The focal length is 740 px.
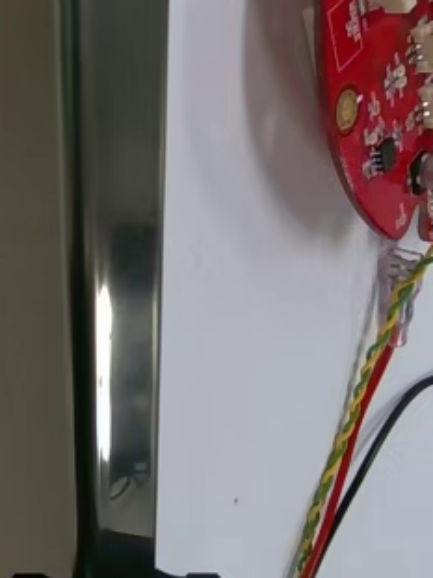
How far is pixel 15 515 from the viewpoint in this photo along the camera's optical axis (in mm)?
168

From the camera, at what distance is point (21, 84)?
12.8cm

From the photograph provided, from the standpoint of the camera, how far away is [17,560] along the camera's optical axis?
17.4cm

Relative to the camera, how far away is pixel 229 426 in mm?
200

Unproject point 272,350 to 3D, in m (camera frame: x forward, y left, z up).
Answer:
(0.200, -0.014, -0.016)

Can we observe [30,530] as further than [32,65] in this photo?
Yes

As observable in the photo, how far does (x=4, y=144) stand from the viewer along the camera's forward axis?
130 millimetres

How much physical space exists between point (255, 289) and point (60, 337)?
55 mm

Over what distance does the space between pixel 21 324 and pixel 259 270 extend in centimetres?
6.4

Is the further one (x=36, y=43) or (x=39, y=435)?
(x=39, y=435)

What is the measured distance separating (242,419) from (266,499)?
1.36 inches

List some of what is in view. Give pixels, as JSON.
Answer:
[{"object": "thin black cable", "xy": [402, 407]}]

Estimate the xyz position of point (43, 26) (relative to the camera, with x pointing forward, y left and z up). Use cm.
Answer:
(12.6, 3.1, 4.7)

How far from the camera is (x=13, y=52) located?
12.4 cm

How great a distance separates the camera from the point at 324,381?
22.1 cm

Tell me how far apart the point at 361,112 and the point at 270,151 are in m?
0.022

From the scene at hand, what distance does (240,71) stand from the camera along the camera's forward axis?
0.159 m
